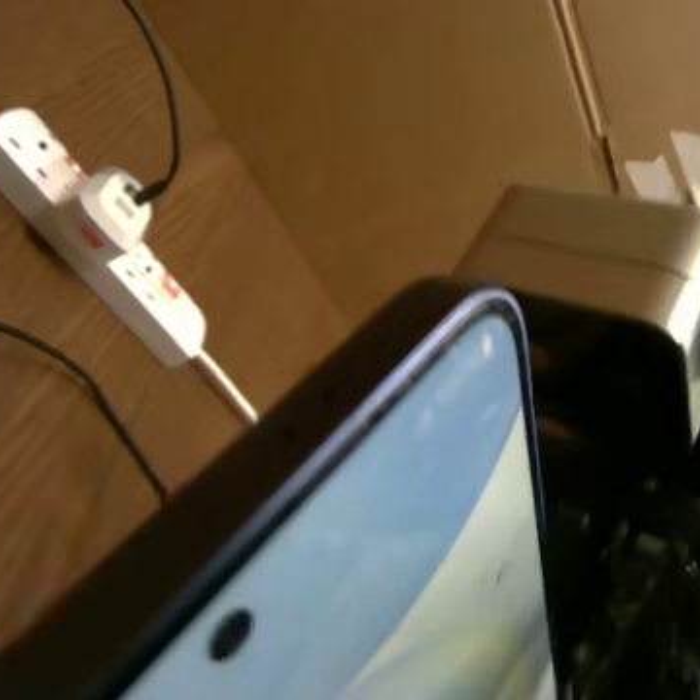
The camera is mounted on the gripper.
(1) Is the gripper horizontally offset to the right of the black plug at (152, 191)?
Solution: Yes.
(2) Is the gap between the gripper fingertips and the white socket at (92, 232) larger than 250 mm, measured in a straight line?
Solution: Yes.
